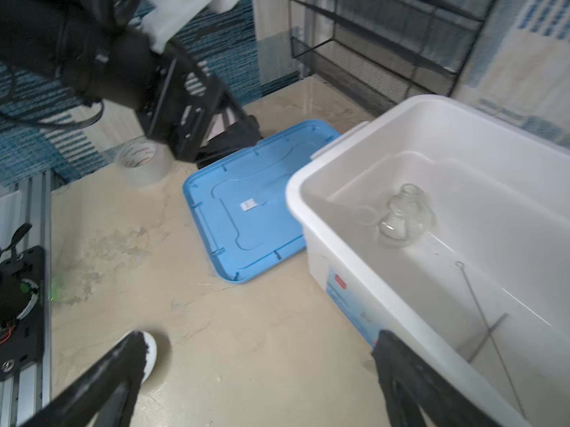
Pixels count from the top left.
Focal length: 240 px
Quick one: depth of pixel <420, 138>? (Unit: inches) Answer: The estimated depth of pixel <420, 138> from the camera is 13.1 inches.
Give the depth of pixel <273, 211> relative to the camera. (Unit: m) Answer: Looking through the camera, pixel <273, 211> is about 0.431 metres away.
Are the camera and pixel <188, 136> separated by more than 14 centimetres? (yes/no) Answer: Yes
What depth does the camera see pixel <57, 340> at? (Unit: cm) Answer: Looking through the camera, pixel <57, 340> is about 32.4 centimetres away.
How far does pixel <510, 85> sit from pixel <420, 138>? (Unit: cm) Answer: The real-world distance between pixel <420, 138> and pixel <510, 85> is approximately 19.9 centimetres.
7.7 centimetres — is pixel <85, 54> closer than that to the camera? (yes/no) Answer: No
